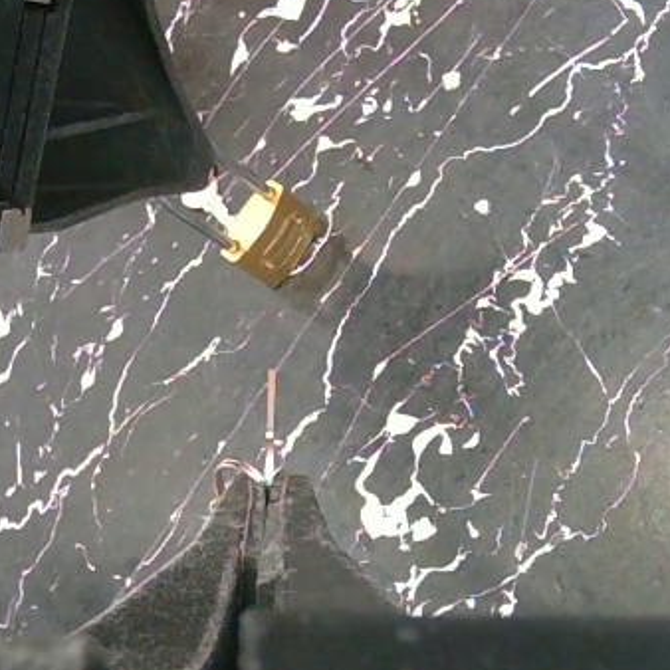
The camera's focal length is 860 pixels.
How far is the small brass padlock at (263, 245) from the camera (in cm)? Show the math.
Actual size ≈ 3.0 cm
Edges: (244, 270), (300, 201)
Size in pixels = √((300 - 244)² + (270 - 201)²) = 89 px
Distance from the camera = focal length × actual size / size in pixels = 860 × 3.0 / 89 = 29.0 cm
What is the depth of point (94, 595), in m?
0.311
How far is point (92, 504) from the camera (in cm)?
32.0
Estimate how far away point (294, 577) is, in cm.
9.4
